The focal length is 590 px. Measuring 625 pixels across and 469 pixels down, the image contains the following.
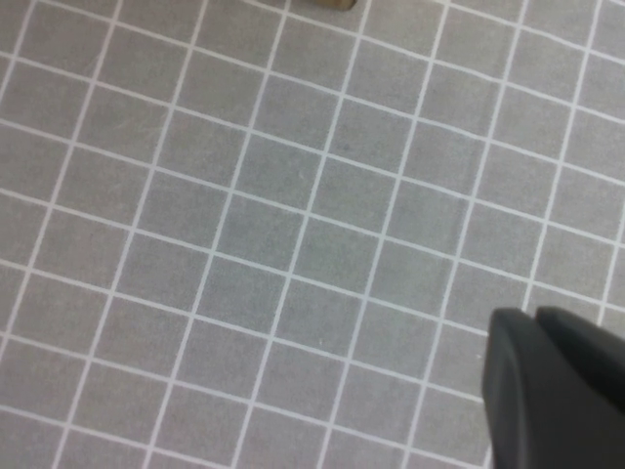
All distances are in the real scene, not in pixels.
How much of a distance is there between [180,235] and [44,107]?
11.0cm

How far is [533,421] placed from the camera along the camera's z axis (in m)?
0.076

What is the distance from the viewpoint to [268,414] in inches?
13.53

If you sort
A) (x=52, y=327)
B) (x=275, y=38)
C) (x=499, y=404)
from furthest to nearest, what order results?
(x=275, y=38) > (x=52, y=327) > (x=499, y=404)

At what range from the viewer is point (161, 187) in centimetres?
35.2

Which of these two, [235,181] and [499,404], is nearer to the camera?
[499,404]

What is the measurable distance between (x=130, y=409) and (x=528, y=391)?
29.4 centimetres

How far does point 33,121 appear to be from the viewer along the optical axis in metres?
0.349

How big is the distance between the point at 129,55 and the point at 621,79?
0.314 meters

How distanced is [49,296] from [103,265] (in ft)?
0.112

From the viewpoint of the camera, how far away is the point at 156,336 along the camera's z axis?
0.343 m

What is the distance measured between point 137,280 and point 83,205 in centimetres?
5.4

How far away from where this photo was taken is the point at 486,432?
35.4 cm

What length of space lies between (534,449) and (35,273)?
0.326 metres

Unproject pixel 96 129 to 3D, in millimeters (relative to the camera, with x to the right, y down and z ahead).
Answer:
(-124, -67, 352)

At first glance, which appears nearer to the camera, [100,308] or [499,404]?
[499,404]

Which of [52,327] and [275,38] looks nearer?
[52,327]

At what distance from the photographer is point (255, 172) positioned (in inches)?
14.08

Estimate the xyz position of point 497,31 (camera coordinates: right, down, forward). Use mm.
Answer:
(124, -135, 381)

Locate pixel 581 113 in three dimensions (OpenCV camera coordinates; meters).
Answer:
(0.178, -0.082, 0.381)

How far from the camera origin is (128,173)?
351mm

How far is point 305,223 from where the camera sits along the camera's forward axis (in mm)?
357

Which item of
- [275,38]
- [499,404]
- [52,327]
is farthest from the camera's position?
[275,38]
